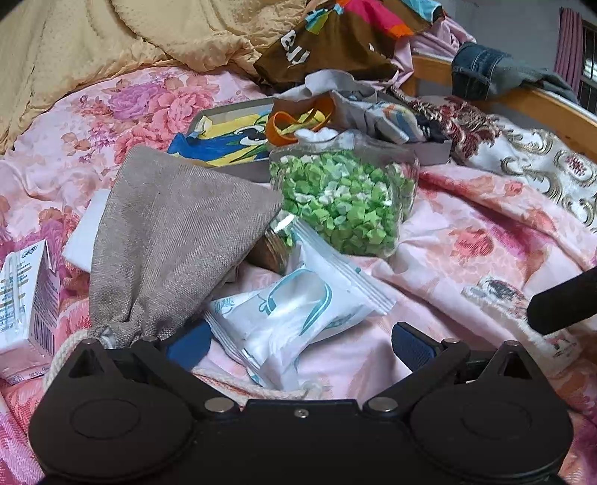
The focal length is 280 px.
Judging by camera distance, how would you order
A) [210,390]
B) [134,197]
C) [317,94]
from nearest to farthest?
1. [210,390]
2. [134,197]
3. [317,94]

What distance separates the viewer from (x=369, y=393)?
136mm

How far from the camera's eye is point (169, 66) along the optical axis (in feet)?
1.687

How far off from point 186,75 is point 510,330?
74.0 cm

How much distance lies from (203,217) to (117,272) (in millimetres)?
58

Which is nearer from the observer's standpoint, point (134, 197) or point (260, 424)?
point (260, 424)

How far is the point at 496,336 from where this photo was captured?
136 millimetres

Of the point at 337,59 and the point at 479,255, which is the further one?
the point at 337,59

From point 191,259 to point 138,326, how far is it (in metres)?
0.042

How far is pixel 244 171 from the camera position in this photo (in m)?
0.294

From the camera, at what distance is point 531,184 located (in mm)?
281

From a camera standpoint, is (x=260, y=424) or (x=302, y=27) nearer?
(x=260, y=424)

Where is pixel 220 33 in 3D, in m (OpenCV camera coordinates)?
(-0.222, -0.615, 0.556)

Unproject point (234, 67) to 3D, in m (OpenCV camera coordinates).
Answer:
(-0.171, -0.481, 0.574)

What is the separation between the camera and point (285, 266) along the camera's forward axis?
0.197 metres

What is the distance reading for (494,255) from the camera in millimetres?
221

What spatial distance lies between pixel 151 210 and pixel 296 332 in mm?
106

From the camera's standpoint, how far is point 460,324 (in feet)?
0.511

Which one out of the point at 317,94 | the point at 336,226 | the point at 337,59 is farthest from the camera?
the point at 337,59

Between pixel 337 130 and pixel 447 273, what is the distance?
22.1cm

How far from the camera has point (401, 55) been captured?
47.9 cm

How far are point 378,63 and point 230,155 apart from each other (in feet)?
1.208

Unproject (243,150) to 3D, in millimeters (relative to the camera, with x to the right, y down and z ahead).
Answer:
(-83, -154, 377)
